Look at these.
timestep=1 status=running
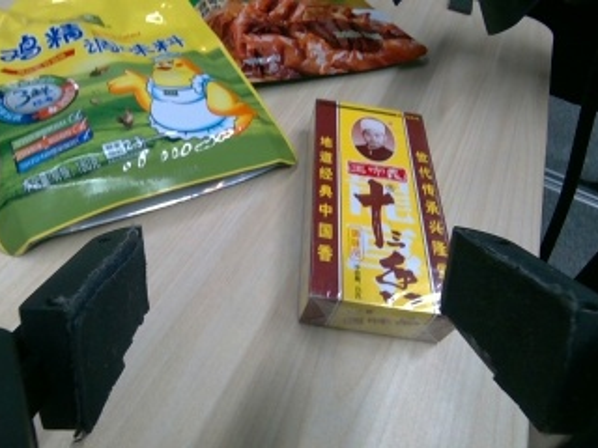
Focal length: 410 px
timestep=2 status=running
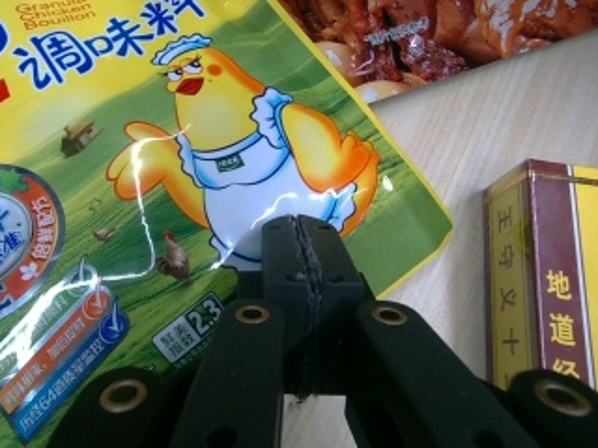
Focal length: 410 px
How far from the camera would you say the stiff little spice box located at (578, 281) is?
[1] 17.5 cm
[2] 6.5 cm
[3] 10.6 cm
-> [3]
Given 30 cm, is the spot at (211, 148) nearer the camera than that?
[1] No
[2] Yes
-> [2]
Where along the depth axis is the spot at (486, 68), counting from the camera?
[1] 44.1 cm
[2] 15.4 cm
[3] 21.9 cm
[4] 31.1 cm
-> [2]
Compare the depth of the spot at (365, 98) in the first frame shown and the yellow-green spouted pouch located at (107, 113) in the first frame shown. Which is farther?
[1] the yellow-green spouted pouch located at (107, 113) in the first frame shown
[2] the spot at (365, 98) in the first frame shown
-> [2]
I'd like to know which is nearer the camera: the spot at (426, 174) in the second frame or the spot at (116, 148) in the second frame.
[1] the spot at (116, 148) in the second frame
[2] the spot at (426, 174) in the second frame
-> [1]
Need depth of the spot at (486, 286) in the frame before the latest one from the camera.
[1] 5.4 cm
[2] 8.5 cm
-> [2]
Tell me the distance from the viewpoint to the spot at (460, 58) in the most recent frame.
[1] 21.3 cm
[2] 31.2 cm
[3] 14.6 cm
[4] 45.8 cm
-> [3]
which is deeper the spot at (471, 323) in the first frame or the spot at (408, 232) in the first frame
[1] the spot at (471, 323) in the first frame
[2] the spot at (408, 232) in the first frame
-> [2]
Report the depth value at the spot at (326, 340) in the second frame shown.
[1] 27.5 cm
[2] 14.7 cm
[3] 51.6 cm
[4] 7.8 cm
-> [4]
